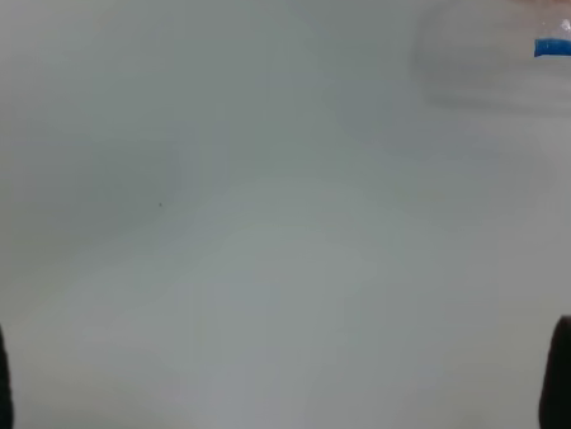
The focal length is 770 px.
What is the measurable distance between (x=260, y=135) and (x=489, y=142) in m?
0.129

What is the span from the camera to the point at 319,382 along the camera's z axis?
0.386 m

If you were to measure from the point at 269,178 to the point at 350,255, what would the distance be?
61mm

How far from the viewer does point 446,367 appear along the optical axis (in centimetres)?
39.5

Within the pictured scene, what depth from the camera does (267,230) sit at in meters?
0.410

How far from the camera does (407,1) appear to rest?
468 mm

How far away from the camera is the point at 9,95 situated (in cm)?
42.4

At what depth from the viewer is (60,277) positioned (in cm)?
39.3

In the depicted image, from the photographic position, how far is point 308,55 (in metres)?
0.448

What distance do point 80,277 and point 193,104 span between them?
0.374 ft

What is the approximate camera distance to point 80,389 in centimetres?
37.5

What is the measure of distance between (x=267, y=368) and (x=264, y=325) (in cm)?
2.1

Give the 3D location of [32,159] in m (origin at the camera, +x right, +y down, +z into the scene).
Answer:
(-0.137, -0.030, 0.412)

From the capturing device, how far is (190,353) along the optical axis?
0.385m

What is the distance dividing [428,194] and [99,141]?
0.182 metres

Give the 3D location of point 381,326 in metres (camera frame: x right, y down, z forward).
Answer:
(0.049, 0.057, 0.399)

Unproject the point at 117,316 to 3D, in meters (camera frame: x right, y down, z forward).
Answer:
(-0.085, 0.051, 0.389)

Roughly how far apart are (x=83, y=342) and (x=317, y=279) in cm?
12.2
